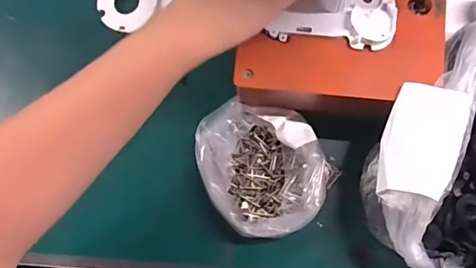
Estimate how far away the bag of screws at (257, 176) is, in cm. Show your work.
Opposite edges: (198, 170), (337, 170)
Actual size ~ 11.4 cm
Apparent size = 337 - 198 = 139 px
Focal length ~ 460 px
Depth = focal length * actual size / apparent size = 460 * 11.4 / 139 = 37.7 cm
